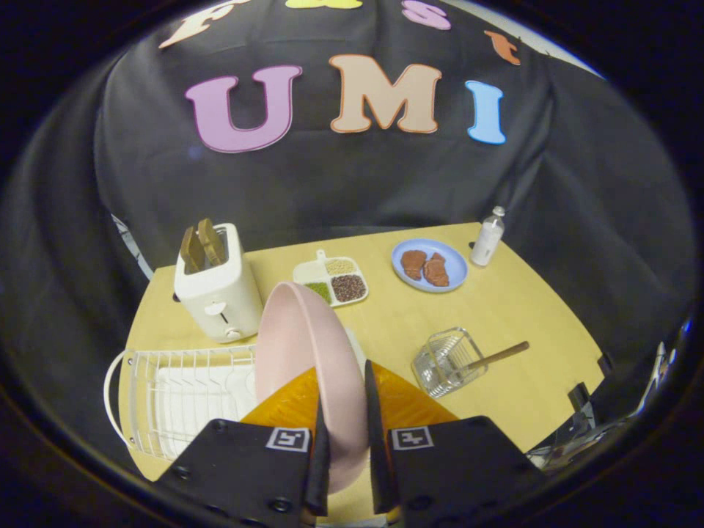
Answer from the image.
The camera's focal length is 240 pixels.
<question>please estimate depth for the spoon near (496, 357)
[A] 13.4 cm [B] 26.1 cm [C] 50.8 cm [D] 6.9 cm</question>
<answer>[B] 26.1 cm</answer>
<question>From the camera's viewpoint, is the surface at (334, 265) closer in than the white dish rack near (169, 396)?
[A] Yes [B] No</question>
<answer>[B] No</answer>
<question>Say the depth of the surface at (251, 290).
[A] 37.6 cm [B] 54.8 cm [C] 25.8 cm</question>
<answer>[A] 37.6 cm</answer>
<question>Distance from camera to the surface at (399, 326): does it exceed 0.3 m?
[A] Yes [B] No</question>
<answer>[A] Yes</answer>
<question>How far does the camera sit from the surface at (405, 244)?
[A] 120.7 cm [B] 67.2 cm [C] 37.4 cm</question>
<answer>[B] 67.2 cm</answer>
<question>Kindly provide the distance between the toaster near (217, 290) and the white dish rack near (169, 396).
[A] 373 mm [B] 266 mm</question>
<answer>[B] 266 mm</answer>
